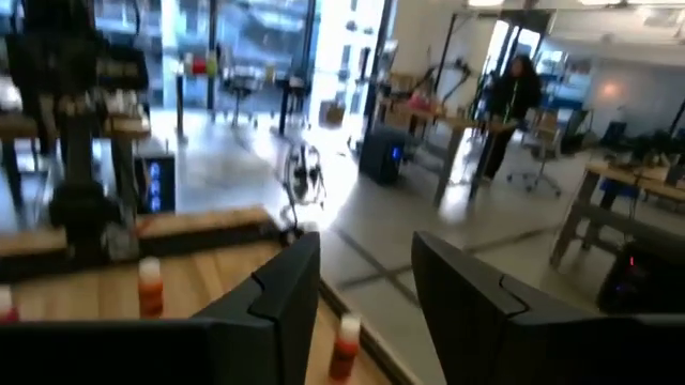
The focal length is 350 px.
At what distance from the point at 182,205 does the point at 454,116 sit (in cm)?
252.1

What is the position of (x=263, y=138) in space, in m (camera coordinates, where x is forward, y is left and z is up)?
(4.595, 1.006, 0.672)

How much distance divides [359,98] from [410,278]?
338.6 cm

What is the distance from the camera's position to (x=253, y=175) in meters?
3.316

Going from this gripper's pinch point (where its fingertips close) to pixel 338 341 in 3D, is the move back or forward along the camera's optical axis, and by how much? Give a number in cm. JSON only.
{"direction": "forward", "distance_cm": 36.5}

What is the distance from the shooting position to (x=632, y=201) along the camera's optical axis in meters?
2.638

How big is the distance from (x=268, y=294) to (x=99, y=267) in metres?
0.715

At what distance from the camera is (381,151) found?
359.8 cm

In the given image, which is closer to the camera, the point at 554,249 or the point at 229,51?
the point at 554,249

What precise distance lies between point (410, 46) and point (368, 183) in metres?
1.880

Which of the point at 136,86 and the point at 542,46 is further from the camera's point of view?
the point at 542,46

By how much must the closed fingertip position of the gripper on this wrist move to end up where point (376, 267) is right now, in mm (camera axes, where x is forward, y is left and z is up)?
(2158, -222, -490)

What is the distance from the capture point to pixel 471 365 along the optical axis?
0.073 m

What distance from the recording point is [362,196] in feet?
10.936

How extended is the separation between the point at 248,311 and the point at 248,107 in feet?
16.694

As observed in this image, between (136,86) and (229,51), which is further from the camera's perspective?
(229,51)

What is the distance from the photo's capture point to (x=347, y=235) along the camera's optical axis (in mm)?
2590

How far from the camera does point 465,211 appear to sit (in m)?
3.395

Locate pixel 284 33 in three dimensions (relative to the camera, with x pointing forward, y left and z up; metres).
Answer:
(4.552, 0.735, 2.043)

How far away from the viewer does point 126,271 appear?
636 mm

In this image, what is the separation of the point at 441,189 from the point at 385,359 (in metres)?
3.022

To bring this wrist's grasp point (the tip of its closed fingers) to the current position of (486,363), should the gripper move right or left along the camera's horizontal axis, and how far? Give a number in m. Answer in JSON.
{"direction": "right", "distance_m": 0.018}

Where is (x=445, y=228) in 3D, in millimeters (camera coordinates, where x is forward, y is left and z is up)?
(2978, -901, -331)

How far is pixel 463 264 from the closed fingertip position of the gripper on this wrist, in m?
0.033

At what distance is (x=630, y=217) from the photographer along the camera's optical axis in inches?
90.96

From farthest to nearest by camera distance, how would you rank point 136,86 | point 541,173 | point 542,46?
point 541,173 > point 542,46 > point 136,86

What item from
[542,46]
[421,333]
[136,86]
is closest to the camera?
[136,86]
